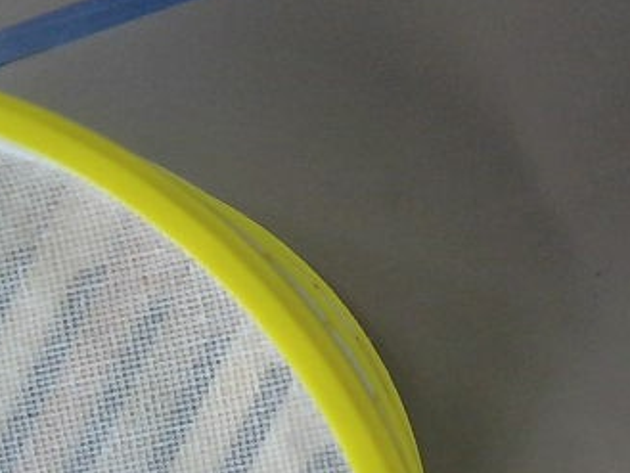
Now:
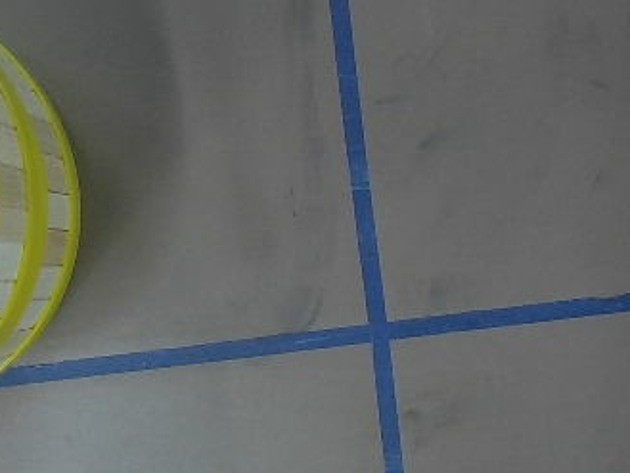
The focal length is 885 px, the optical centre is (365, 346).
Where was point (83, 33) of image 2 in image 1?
[373, 162]
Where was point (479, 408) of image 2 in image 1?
out of view
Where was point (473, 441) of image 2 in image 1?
out of view
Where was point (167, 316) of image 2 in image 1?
out of view
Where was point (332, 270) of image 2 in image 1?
out of view
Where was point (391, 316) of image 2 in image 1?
out of view
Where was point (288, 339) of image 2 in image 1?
out of view
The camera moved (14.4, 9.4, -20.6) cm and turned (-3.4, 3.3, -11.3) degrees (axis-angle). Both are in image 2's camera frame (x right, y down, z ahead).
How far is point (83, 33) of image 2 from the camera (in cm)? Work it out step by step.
Same point in image 1: (373, 162)
Lens distortion: small
With the camera's turn undone = (373, 162) rotated by (3.4, -3.3, 11.3) degrees = (364, 107)
Disparity in x = 364 - 83 = 281 px
Pixels from centre = 364 - 365 = -1 px
Depth = (focal length * move right - pixels from centre * move ahead) / disparity = (885 * 14.4 - (-1) * (-20.6)) / 281 = (12744 - 20.6) / 281 = 12723.4 / 281 = 45.3 cm
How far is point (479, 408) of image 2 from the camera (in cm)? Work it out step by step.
Same point in image 1: out of view, so can't triangulate
Estimated depth: about 47.3 cm
